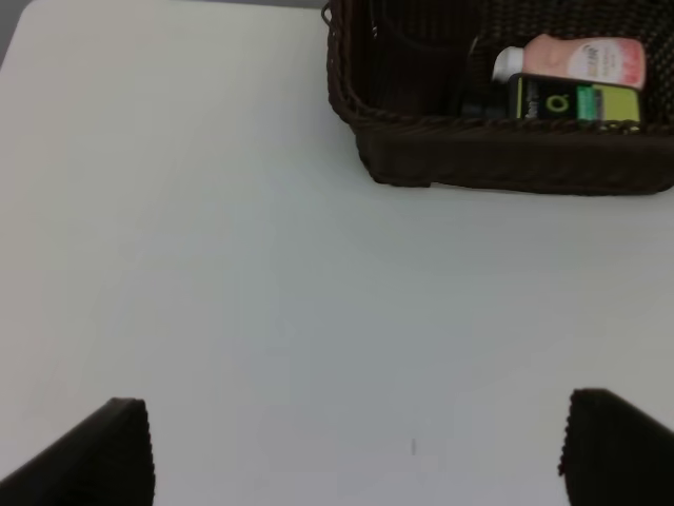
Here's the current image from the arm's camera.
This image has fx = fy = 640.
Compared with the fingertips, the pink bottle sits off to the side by twenty centimetres to the right.
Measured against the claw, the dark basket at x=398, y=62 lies right.
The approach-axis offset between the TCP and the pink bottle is thirty-nine centimetres.
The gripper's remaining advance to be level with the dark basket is forty centimetres.
